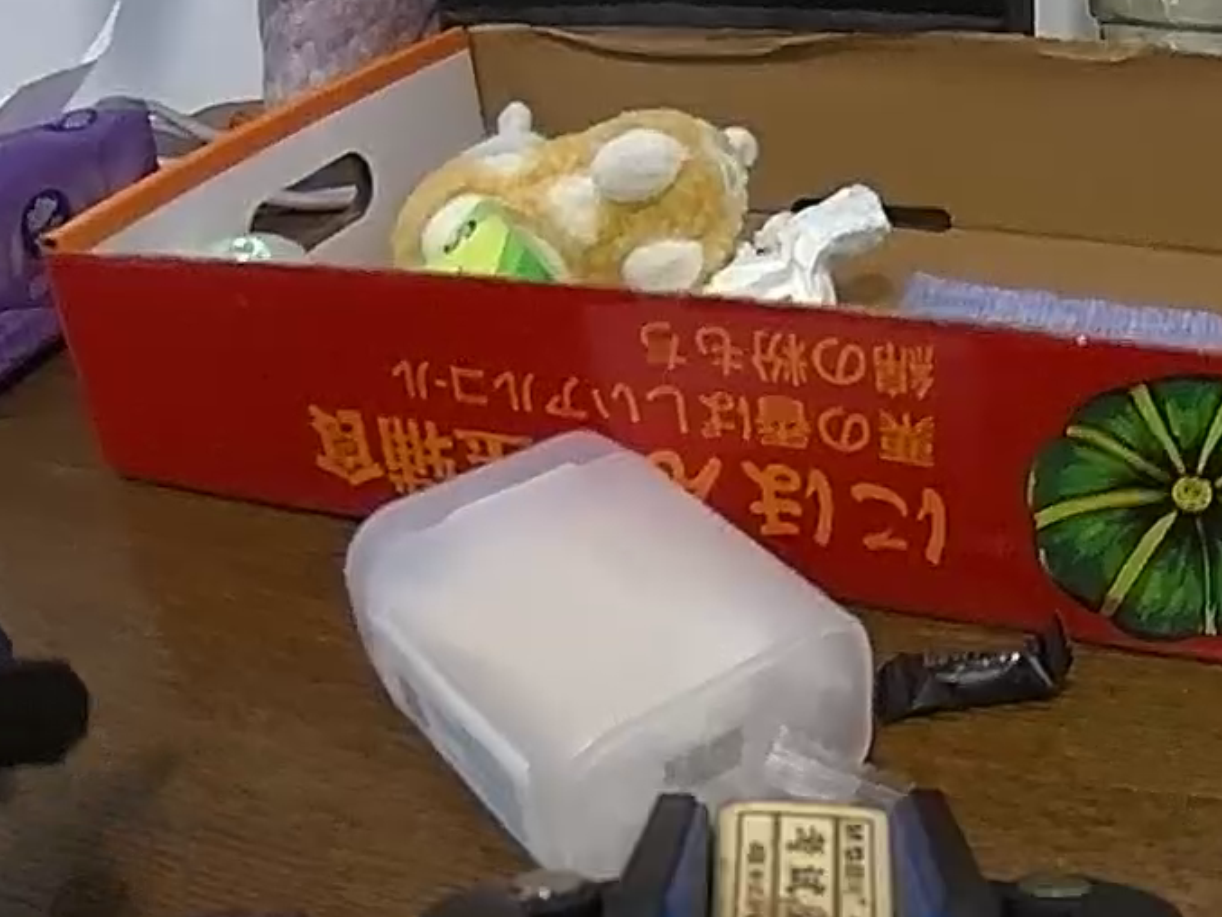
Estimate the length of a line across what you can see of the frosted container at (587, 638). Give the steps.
Real size ≈ 6.9 cm
Opposite edges: (418, 726), (780, 562)
Size in the image = sqrt((780 - 418)^2 + (726 - 562)^2) = 397 px
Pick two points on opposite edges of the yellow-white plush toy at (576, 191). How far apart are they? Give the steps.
Real size ≈ 9.0 cm
Opposite edges: (429, 177), (745, 209)
Size in the image = sqrt((745 - 429)^2 + (209 - 177)^2) = 318 px
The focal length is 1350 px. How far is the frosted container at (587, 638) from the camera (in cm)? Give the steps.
Distance from the camera = focal length * real size / size in the image = 1350 * 6.9 / 397 = 23.5 cm
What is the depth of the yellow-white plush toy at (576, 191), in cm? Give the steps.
Distance from the camera = focal length * real size / size in the image = 1350 * 9.0 / 318 = 38.2 cm
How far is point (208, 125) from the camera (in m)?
0.686
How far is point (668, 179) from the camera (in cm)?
35.1
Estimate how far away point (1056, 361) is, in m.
0.235
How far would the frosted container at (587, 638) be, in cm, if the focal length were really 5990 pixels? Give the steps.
Distance from the camera = focal length * real size / size in the image = 5990 * 6.9 / 397 = 104.1 cm
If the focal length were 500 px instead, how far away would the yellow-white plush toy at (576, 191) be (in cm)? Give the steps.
Distance from the camera = focal length * real size / size in the image = 500 * 9.0 / 318 = 14.2 cm
